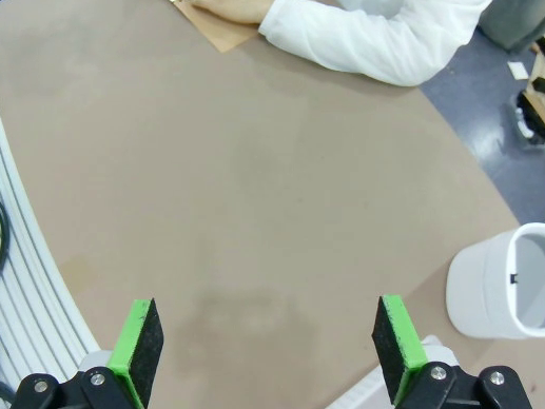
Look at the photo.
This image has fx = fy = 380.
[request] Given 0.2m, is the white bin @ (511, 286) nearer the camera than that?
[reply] no
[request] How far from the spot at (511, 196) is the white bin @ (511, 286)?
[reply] Roughly 1.533m in a straight line.
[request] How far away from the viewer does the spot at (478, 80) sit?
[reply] 1.778m, roughly.
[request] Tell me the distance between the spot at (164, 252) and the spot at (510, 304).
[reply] That's roughly 0.408m.
